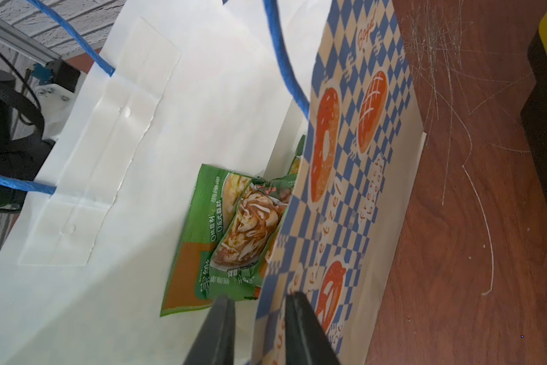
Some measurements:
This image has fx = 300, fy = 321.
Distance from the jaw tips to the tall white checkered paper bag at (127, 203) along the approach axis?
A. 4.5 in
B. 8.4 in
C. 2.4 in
A
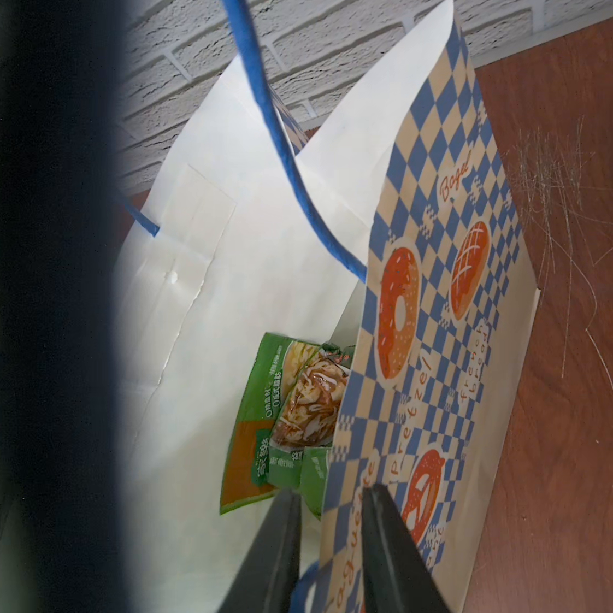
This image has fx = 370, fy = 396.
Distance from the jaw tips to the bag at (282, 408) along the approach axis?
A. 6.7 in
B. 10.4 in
A
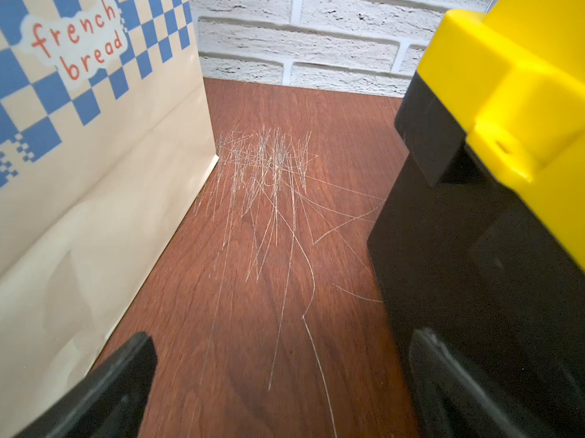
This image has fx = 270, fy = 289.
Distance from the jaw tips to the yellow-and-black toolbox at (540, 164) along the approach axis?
0.4 in
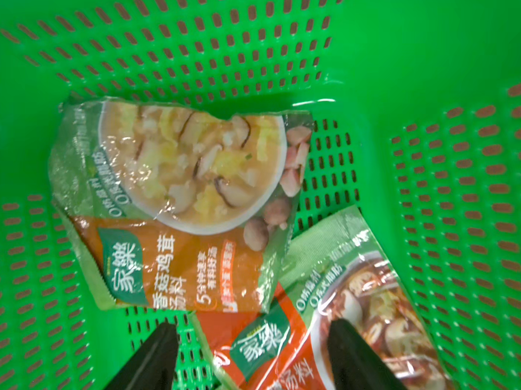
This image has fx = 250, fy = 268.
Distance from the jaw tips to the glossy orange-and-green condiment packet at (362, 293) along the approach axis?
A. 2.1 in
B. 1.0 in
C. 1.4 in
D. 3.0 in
A
